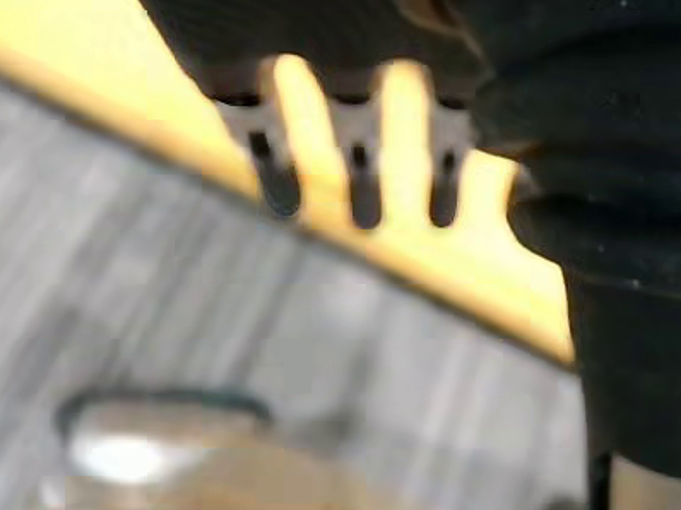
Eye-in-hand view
**Checking: how far is the surface at (x=28, y=421) from my camera right now?
(A) 35.4 inches
(B) 69.0 inches
(C) 134.6 inches
(D) 18.1 inches**
D

**The surface at (x=293, y=413) or the surface at (x=635, y=298), farther from camera?
(A) the surface at (x=293, y=413)
(B) the surface at (x=635, y=298)**
A

**what depth is the surface at (x=40, y=279) at
(A) 19.6 inches
(B) 43.1 inches
(C) 9.0 inches
(D) 94.5 inches**
A

**Tell me how far into the scene the surface at (x=589, y=130) sits, measured from the camera.
(A) 1.5 inches
(B) 2.4 inches**
B

**Give me the depth of the surface at (x=425, y=462).
(A) 13.1 inches
(B) 21.3 inches
(C) 34.5 inches**
B

